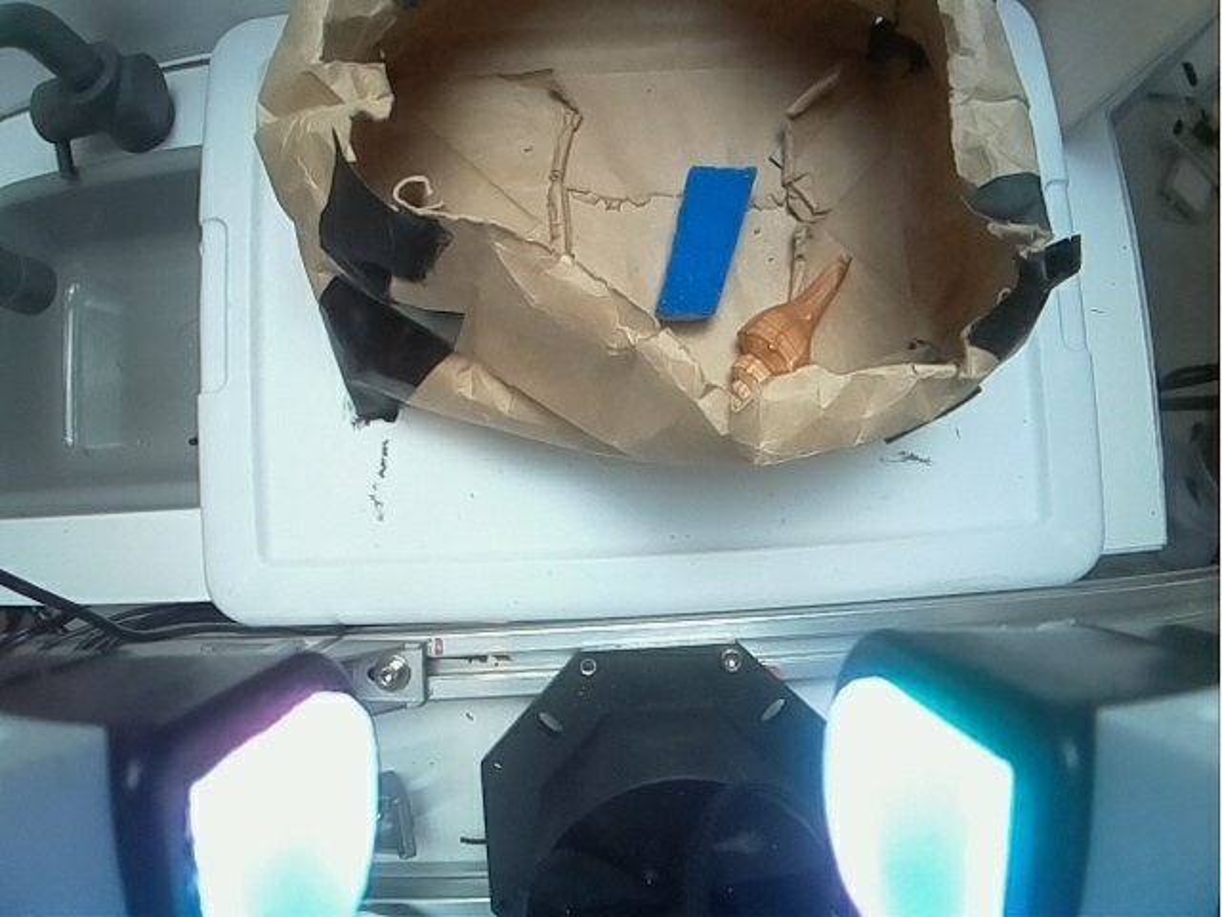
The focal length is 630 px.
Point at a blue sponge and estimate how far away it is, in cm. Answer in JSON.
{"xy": [718, 191], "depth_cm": 27.6}
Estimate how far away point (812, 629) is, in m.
0.302
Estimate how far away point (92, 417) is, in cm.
32.8
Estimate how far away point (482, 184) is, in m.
0.289
